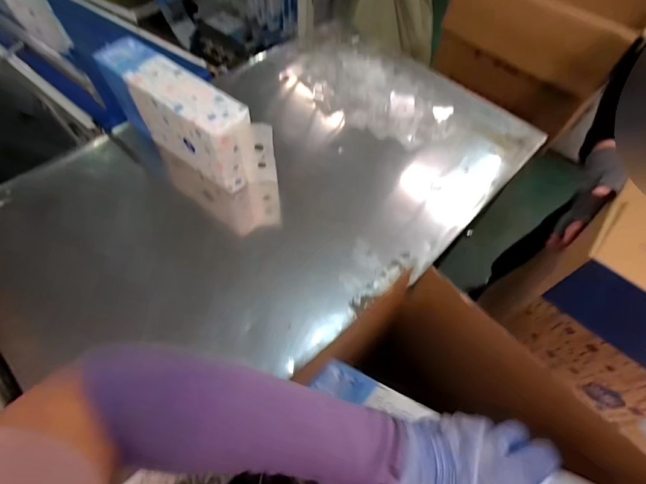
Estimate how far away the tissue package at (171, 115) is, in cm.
67.1
